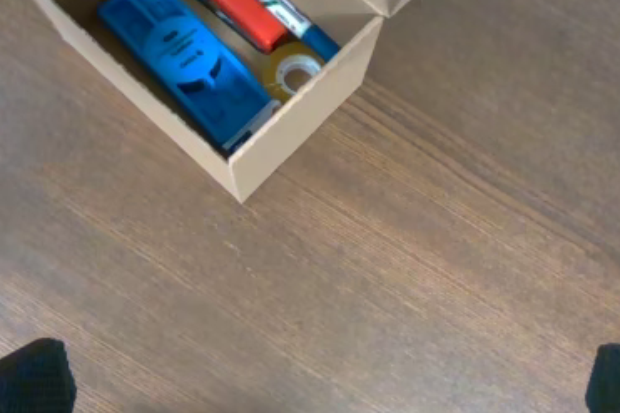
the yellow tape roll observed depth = 41.8 cm
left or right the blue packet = left
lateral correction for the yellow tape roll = left
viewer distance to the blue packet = 39.6 cm
